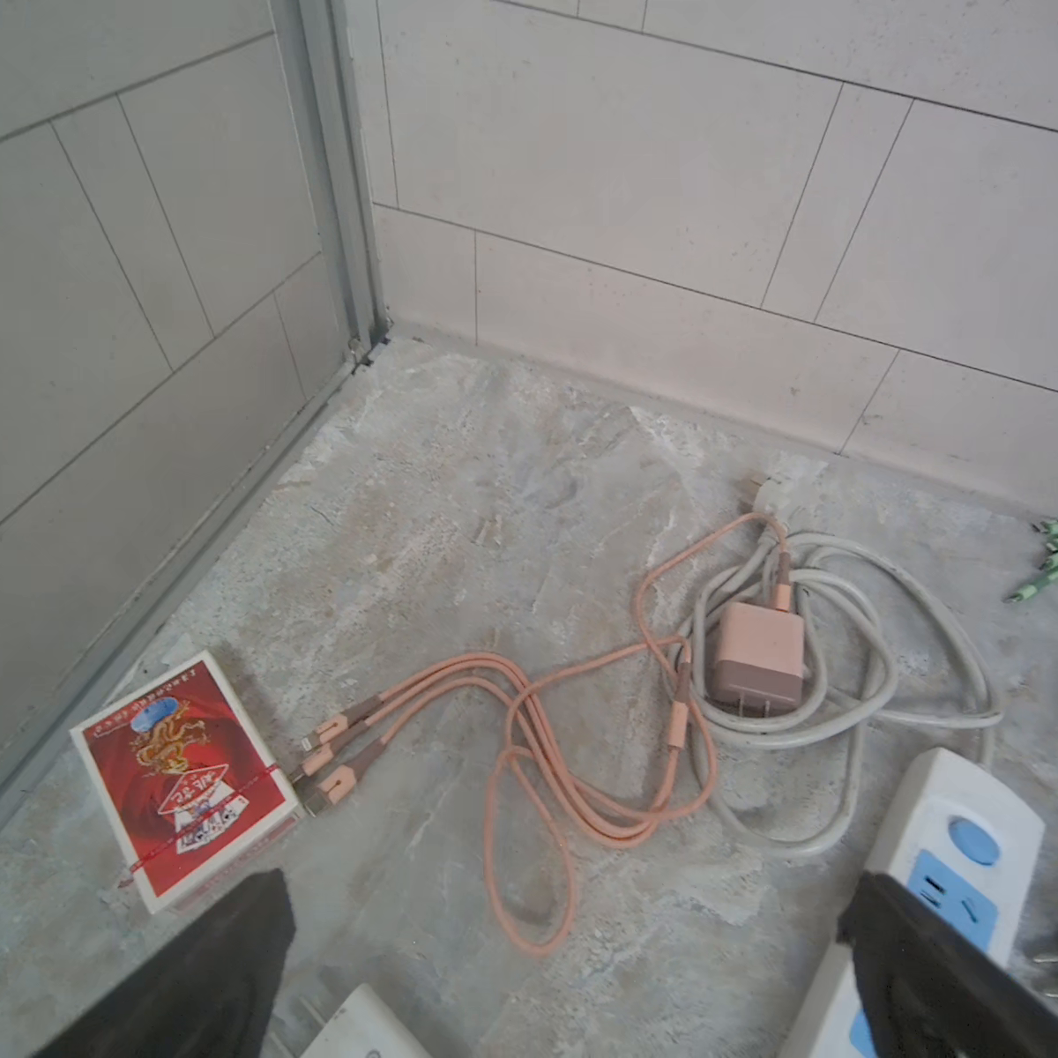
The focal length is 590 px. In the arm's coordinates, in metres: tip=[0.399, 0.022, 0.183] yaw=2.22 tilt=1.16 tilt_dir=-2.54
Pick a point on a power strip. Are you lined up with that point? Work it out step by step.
Power strip: pixel (957, 835)
Going straight down, the gripper lands at: (521, 997)
Offset right in the picture ≈ 0.179 m
Offset up in the picture ≈ 0.052 m
Picture right, in the arm's axes = (cos(yaw), sin(yaw)) = (cos(2.22), sin(2.22)) = (-0.605, 0.797)
Picture up, in the arm's axes = (-sin(yaw), cos(yaw)) = (-0.797, -0.605)
Move = offset right × picture right + offset up × picture up = 0.179 × (-0.605, 0.797) + 0.052 × (-0.797, -0.605) = (-0.150, 0.111) m
New position = tip + move = (0.399, 0.022) + (-0.150, 0.111) = (0.249, 0.133) m
Distance to move = √((-0.150)² + 0.111²) = 0.187 m
Lined up (within 0.02 m)? 0.187 ≥ 0.02, so no
